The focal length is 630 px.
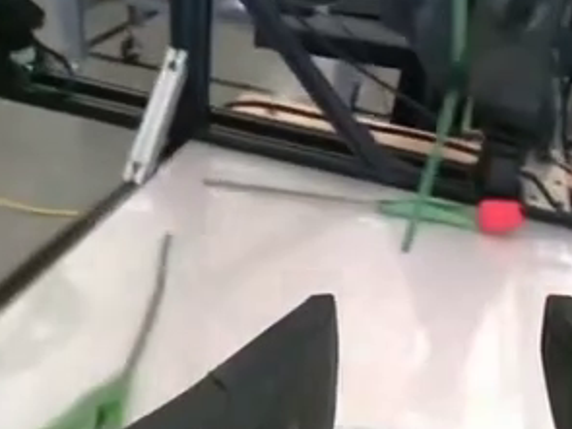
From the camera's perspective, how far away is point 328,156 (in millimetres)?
730

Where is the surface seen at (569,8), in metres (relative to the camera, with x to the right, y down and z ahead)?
(0.126, -0.092, 0.263)

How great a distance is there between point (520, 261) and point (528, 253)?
0.073 feet

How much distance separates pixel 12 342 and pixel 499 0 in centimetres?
39.6

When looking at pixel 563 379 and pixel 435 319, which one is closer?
pixel 563 379

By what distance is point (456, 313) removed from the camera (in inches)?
20.89

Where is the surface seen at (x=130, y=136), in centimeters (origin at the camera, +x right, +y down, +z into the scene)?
(-17.3, -8.9, 75.2)

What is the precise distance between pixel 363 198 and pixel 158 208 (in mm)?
214

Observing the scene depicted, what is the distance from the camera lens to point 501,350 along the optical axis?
493mm

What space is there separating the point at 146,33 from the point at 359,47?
92.44 inches

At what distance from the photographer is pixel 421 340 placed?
19.65 inches

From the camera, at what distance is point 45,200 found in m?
2.12

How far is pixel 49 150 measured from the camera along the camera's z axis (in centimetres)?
240.2

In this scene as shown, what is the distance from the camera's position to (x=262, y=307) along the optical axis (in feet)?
1.70

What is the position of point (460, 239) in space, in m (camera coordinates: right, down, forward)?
(0.183, 0.026, 0.633)

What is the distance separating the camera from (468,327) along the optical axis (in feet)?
1.70

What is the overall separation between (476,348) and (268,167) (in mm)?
332

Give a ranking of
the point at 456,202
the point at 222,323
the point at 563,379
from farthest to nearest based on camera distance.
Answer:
the point at 456,202, the point at 222,323, the point at 563,379

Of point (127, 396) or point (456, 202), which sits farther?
point (456, 202)

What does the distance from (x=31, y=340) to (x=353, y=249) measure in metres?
0.28

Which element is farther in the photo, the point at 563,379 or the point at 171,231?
the point at 171,231

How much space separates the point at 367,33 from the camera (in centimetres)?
103.1

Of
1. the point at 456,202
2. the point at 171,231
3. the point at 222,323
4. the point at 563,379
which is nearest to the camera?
the point at 563,379
